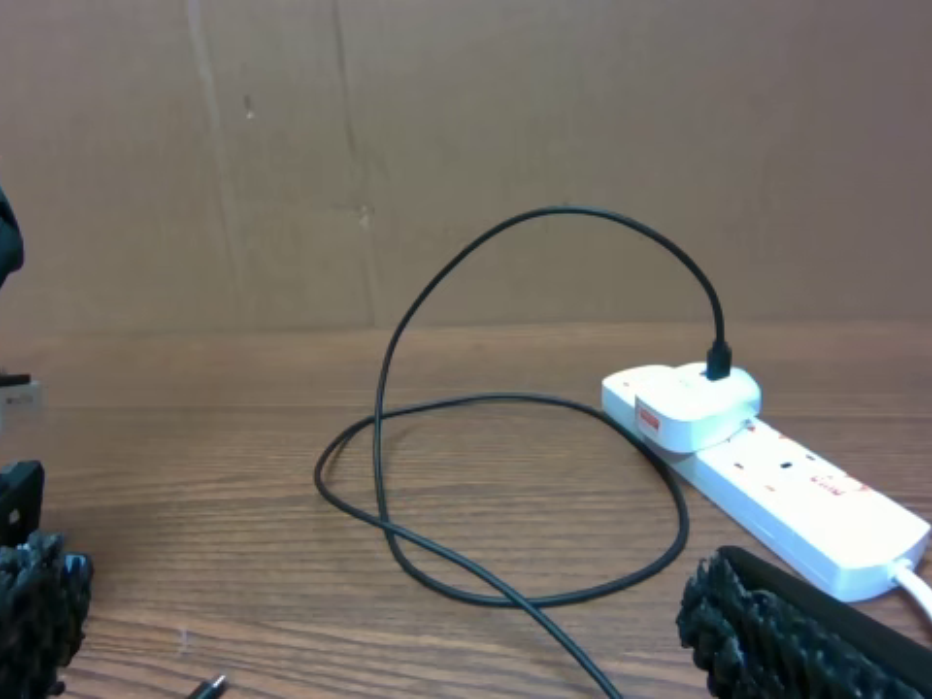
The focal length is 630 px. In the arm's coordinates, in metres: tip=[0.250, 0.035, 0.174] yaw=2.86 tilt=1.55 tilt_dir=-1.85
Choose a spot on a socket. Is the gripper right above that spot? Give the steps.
Socket: at (795, 496)
Where the gripper would land: below the picture
Error right in the picture: about 0.190 m
Error up in the picture: about 0.193 m
Picture right, in the arm's axes = (cos(yaw), sin(yaw)) = (cos(2.86), sin(2.86)) = (-0.961, 0.278)
Picture up, in the arm's axes = (-sin(yaw), cos(yaw)) = (-0.278, -0.961)
Move = error right * picture right + error up * picture up = 0.190 * (-0.961, 0.278) + 0.193 * (-0.278, -0.961) = (-0.236, -0.133) m
Target = tip + move = (0.250, 0.035) + (-0.236, -0.133) = (0.014, -0.098) m
Distance to move = sqrt((-0.236)^2 + (-0.133)^2) = 0.271 m
Lined up (within 0.02 m)? 0.271 >= 0.02, so no
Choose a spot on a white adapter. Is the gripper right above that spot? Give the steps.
White adapter: at (682, 410)
Where the gripper would land: below the picture
Error right in the picture: about 0.150 m
Error up in the picture: about 0.248 m
Picture right, in the arm's axes = (cos(yaw), sin(yaw)) = (cos(2.86), sin(2.86)) = (-0.961, 0.278)
Picture up, in the arm's axes = (-sin(yaw), cos(yaw)) = (-0.278, -0.961)
Move = error right * picture right + error up * picture up = 0.150 * (-0.961, 0.278) + 0.248 * (-0.278, -0.961) = (-0.213, -0.197) m
Target = tip + move = (0.250, 0.035) + (-0.213, -0.197) = (0.037, -0.162) m
Distance to move = sqrt((-0.213)^2 + (-0.197)^2) = 0.290 m
Lined up (within 0.02 m)? 0.290 >= 0.02, so no
